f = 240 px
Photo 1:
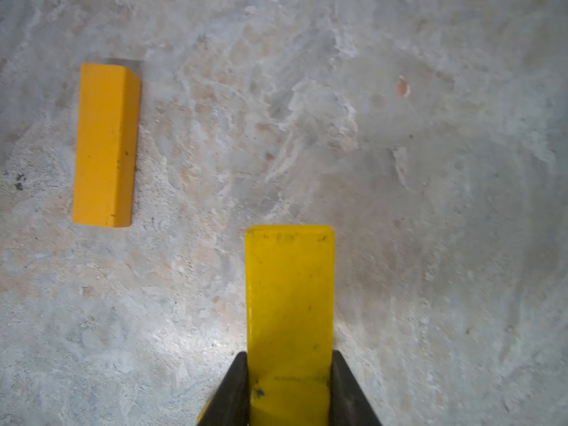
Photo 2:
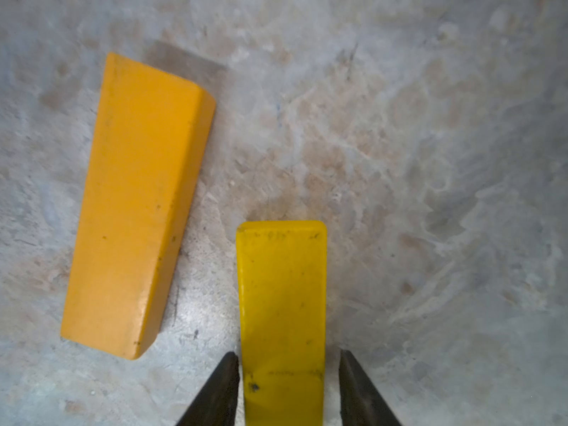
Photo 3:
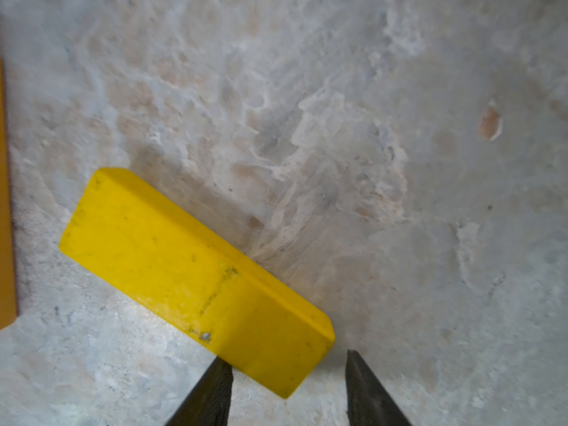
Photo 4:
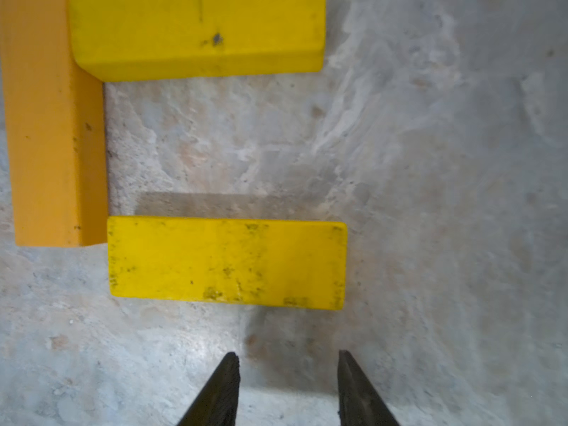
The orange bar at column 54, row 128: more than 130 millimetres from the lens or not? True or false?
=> false
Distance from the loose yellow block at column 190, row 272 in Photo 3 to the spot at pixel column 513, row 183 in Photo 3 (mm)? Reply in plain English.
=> ~118 millimetres
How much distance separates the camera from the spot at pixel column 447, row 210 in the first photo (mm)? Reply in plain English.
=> 145 millimetres.
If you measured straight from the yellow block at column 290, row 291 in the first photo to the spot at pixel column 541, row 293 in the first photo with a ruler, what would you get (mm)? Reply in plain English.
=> Somewhere around 166 millimetres.
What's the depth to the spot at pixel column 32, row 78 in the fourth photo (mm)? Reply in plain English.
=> I'd estimate 92 millimetres.
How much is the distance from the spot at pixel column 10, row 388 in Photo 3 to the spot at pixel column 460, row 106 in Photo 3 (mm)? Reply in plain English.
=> Straight line: 212 millimetres.
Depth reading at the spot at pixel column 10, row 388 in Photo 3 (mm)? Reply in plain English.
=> Close to 102 millimetres.
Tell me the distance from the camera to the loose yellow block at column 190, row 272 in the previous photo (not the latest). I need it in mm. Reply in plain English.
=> Around 75 millimetres.
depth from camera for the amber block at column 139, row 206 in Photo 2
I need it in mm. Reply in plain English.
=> Roughly 79 millimetres from the viewpoint.
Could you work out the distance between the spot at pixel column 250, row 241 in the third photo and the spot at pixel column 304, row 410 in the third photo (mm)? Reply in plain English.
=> 77 millimetres or so.
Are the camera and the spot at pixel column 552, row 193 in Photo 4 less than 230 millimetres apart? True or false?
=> true
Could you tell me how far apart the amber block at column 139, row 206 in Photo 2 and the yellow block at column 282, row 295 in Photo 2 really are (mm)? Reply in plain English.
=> ~55 millimetres
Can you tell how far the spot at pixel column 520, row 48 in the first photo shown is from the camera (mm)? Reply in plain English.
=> Estimated at 144 millimetres.
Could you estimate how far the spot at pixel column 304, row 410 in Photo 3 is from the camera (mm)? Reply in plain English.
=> Its depth is about 103 millimetres.
